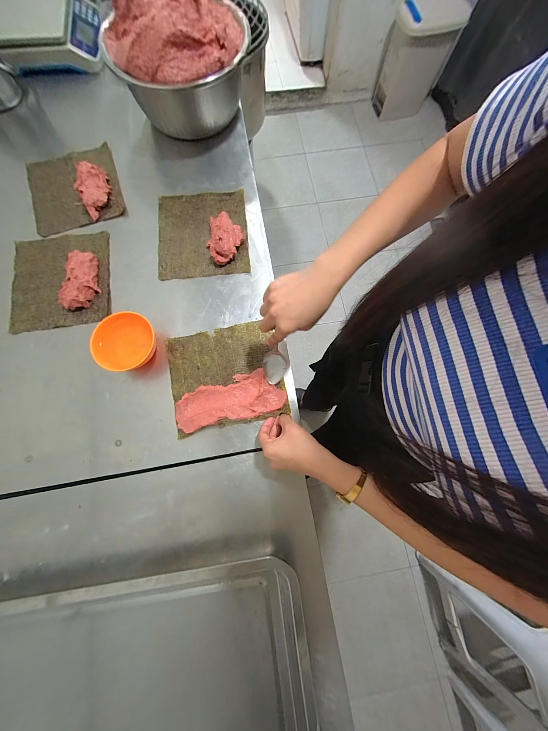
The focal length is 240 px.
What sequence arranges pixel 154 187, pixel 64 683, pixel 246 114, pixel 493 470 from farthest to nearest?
pixel 246 114
pixel 154 187
pixel 64 683
pixel 493 470

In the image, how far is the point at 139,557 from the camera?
0.39m

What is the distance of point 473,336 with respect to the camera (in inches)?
6.03

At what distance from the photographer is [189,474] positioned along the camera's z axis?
1.335ft

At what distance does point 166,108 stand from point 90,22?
49.3 centimetres

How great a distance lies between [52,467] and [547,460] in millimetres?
596

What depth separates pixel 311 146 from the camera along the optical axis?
1.64 metres

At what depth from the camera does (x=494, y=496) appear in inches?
5.50

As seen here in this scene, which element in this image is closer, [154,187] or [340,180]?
[154,187]

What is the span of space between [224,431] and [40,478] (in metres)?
0.31

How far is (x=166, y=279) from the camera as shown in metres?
0.49

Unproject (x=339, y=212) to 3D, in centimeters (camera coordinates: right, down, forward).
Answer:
(40.7, -95.7, 150.7)

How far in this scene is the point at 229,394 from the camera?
428 mm

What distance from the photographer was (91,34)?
66.2cm

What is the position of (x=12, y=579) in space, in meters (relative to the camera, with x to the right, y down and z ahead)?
(-0.405, 0.331, 0.374)

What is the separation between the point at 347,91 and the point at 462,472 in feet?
8.12

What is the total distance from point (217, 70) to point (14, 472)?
0.80 meters

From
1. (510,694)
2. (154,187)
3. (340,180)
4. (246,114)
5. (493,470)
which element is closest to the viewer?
(493,470)

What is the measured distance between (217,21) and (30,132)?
1.850 ft

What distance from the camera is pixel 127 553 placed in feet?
1.29

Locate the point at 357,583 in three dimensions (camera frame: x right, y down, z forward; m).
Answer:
(0.362, 0.948, 1.052)

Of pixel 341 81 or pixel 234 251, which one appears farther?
pixel 341 81

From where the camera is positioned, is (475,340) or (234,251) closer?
(475,340)
